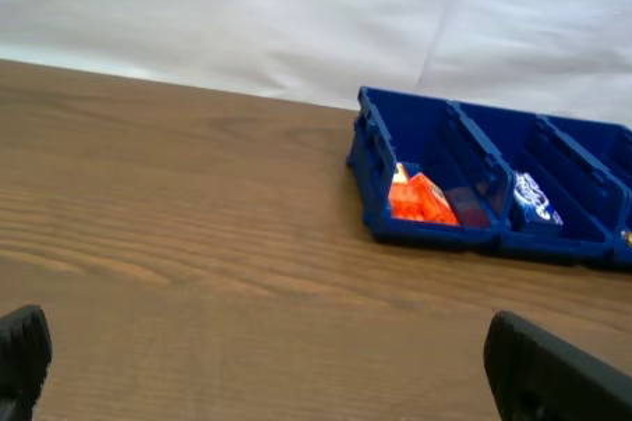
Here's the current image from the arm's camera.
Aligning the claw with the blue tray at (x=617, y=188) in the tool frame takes 274mm to the right and 101mm down.
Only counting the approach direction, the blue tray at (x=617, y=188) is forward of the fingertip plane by 266mm.
